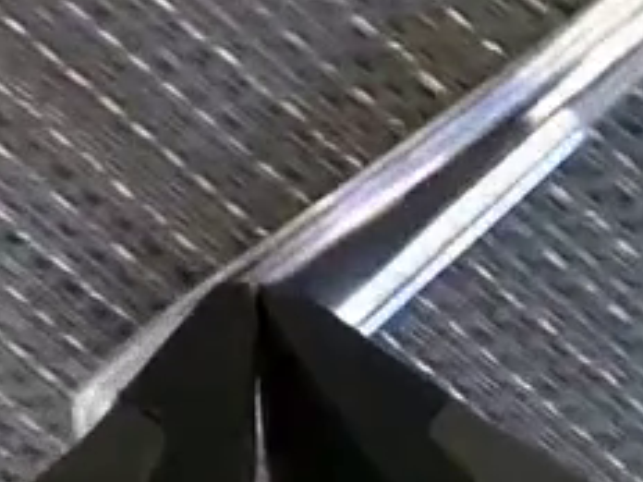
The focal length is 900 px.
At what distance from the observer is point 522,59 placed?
0.11 metres

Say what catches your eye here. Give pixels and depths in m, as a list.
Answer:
- silver utensil handle (547, 114): 0.112 m

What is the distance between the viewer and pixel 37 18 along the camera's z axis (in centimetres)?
10.8

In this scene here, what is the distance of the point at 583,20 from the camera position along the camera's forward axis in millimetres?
109

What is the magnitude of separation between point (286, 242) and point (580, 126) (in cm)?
3.8

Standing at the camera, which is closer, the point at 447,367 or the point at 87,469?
the point at 87,469

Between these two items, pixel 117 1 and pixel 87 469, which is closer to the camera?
pixel 87 469

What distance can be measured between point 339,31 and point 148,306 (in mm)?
43

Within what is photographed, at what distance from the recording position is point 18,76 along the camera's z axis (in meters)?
0.11

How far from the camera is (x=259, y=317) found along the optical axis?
0.10 m

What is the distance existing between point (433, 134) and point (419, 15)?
0.01 metres

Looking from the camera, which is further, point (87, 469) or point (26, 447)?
point (26, 447)

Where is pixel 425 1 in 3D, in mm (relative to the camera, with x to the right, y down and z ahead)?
(12, -29, 108)

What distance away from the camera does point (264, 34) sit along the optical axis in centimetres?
10.9

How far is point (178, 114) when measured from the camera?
112 mm

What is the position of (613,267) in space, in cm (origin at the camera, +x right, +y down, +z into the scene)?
(3.5, 0.3, 11.8)

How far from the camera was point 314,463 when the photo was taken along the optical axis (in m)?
0.08

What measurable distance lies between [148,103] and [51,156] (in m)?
0.01
